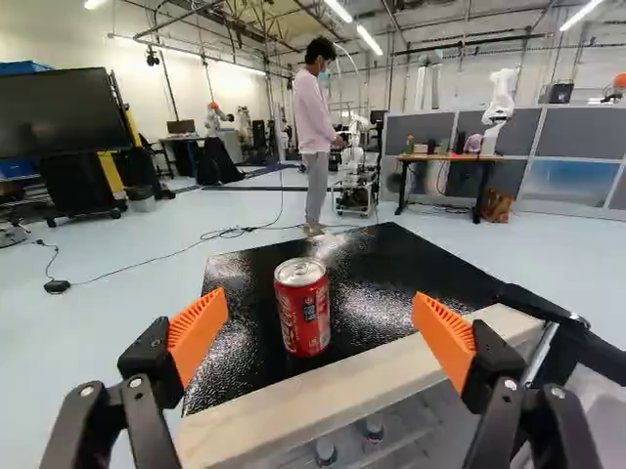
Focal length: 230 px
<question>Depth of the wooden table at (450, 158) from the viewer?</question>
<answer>Its depth is about 2584 mm.</answer>
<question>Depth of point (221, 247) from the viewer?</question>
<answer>Its depth is about 2375 mm.</answer>
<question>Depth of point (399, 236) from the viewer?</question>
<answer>Its depth is about 565 mm.</answer>
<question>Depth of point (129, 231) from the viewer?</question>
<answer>Its depth is about 2875 mm.</answer>
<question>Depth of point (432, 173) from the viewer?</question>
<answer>Its depth is about 3260 mm.</answer>
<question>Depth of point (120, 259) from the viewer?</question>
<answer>Its depth is about 2206 mm.</answer>
